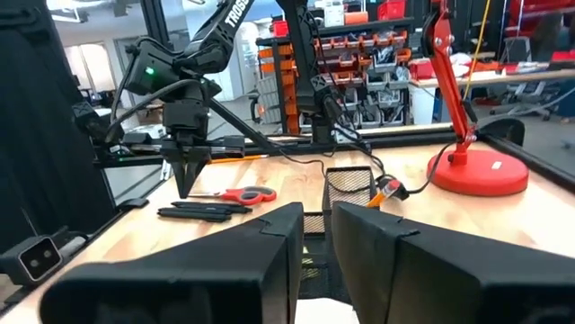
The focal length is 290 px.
Estimate the real-world distance between the black pens at (x=206, y=210) and the spot at pixel (x=541, y=171). Answer: 2 ft
Given the spot at pixel (x=497, y=89) and the spot at pixel (x=541, y=171), return the one closer to the camera. Answer: the spot at pixel (x=541, y=171)
Camera-wise, the black pens at (x=206, y=210) or the spot at pixel (x=281, y=127), which is closer? Answer: the black pens at (x=206, y=210)
depth from camera for the spot at pixel (x=267, y=192) Answer: 2 ft
